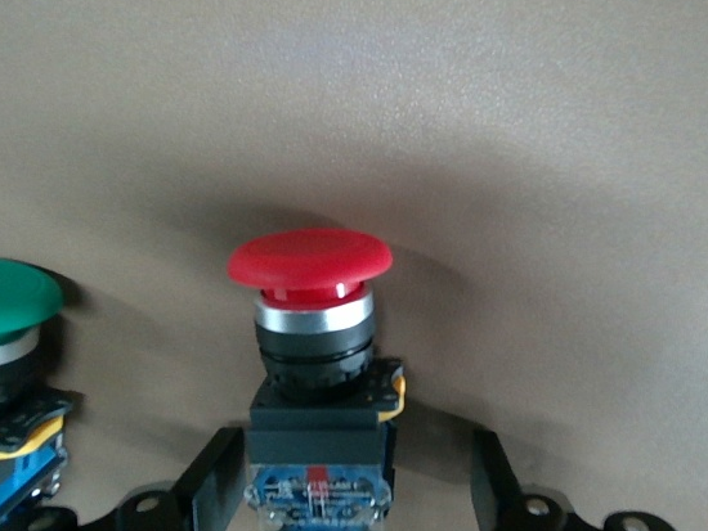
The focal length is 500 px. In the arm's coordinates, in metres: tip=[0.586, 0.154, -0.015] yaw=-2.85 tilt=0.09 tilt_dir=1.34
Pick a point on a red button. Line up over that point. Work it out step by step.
Red button: at (310, 259)
Going straight down, the gripper lands at: (361, 451)
Offset right in the picture ≈ -0.006 m
Offset up in the picture ≈ 0.072 m
Picture right, in the arm's axes = (cos(yaw), sin(yaw)) = (cos(-2.85), sin(-2.85)) = (-0.958, -0.287)
Picture up, in the arm's axes = (-sin(yaw), cos(yaw)) = (0.287, -0.958)
Move = offset right × picture right + offset up × picture up = -0.006 × (-0.958, -0.287) + 0.072 × (0.287, -0.958) = (0.026, -0.067) m
Goal = tip + move = (0.586, 0.154) + (0.026, -0.067) = (0.612, 0.087) m
Distance to move = √(0.026² + (-0.067)²) = 0.072 m
Lined up before the move (within 0.02 m)? 0.072 ≥ 0.02, so no
